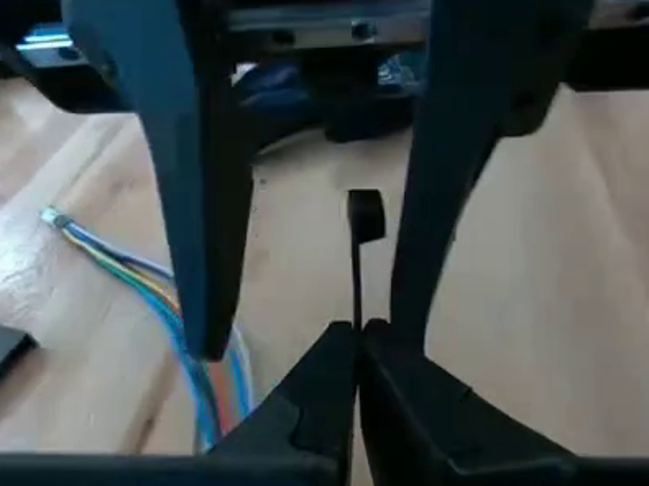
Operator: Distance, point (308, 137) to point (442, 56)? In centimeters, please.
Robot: 24.2 centimeters.
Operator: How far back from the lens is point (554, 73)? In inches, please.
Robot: 4.7 inches.
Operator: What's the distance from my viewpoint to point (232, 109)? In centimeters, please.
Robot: 13.5 centimeters.
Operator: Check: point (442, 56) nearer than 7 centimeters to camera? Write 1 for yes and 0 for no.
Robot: 0
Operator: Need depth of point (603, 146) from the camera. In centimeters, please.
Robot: 28.2 centimeters.
